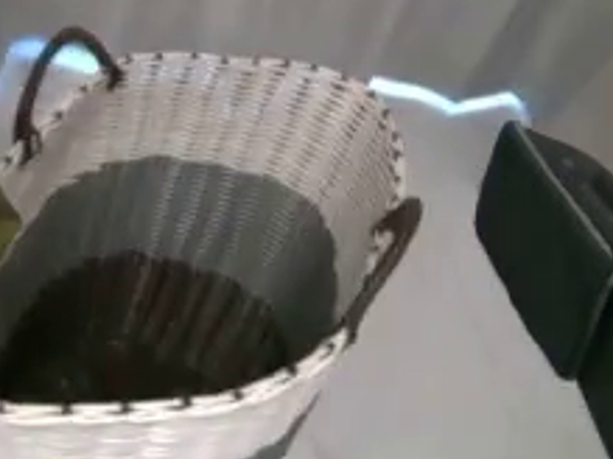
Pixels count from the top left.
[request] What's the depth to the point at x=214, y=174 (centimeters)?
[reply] 103.1
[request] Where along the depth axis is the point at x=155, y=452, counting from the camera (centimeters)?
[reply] 66.8
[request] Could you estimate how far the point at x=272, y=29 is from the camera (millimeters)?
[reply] 1516
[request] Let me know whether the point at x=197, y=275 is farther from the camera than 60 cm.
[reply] yes
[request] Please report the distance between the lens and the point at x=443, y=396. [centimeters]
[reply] 134.1
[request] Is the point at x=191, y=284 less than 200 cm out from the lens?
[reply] yes
